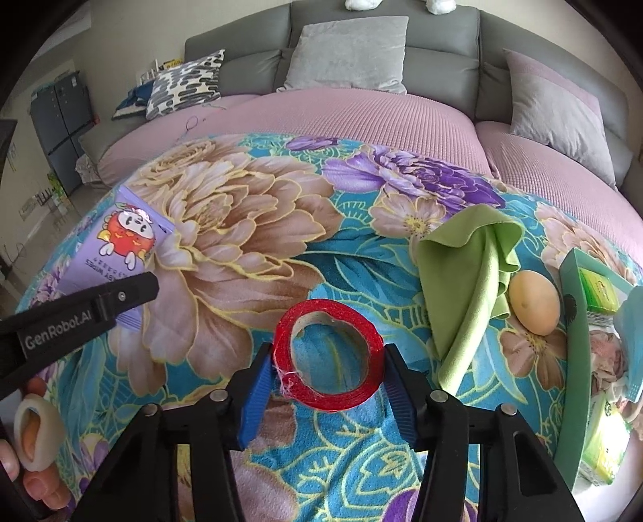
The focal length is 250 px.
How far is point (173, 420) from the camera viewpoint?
6.4 cm

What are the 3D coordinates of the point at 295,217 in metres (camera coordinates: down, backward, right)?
(-0.056, -0.202, -0.025)

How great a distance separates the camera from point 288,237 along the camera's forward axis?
0.186 metres

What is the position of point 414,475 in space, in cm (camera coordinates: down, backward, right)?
(9.6, -9.0, 4.4)

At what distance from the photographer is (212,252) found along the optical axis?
0.600ft

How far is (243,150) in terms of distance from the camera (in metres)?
0.297

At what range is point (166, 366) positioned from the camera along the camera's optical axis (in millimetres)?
132

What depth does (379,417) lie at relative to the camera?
0.110 metres

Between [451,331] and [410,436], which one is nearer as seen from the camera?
[410,436]

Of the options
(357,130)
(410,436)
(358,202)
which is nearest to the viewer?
(410,436)

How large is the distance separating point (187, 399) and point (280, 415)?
6.0cm

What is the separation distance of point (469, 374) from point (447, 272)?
2.38 inches

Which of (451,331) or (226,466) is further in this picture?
(451,331)

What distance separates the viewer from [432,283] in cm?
13.9

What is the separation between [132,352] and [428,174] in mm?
325

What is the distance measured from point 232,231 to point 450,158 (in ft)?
1.042

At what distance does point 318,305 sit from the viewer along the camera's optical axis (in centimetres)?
12.3
